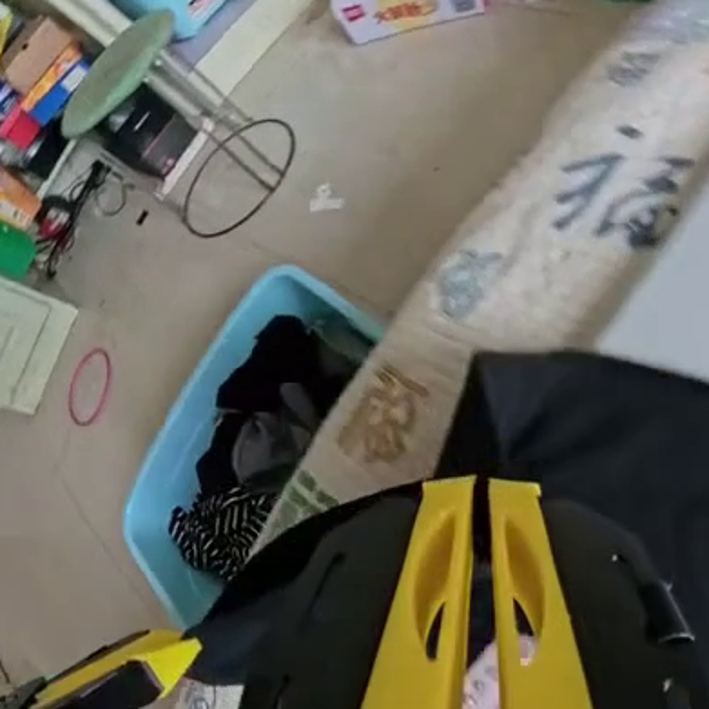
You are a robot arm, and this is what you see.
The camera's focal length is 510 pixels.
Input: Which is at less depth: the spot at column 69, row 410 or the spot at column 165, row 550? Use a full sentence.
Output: Measured from the camera, the closer of the spot at column 69, row 410 and the spot at column 165, row 550 is the spot at column 165, row 550.
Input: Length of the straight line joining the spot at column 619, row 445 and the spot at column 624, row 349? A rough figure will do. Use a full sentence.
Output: From the spot at column 619, row 445 to the spot at column 624, row 349 it is 63 millimetres.
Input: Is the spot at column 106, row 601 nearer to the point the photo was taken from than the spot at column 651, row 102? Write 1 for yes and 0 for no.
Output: 0
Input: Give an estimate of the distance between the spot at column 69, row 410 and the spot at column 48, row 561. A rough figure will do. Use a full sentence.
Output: The estimated distance from the spot at column 48, row 561 to the spot at column 69, row 410 is 457 millimetres.
